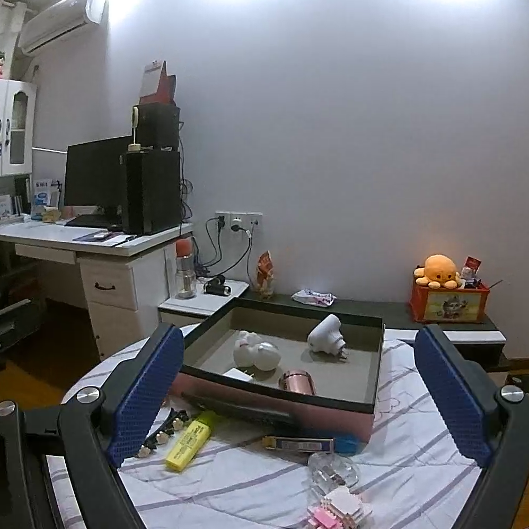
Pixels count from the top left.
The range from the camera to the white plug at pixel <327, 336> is 0.495 metres.
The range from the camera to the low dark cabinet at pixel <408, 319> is 1.315 metres.
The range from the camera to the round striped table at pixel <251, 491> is 0.246 metres.
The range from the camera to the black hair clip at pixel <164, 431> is 0.306 metres.
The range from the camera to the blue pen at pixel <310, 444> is 0.293 metres.
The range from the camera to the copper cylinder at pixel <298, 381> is 0.370 metres.
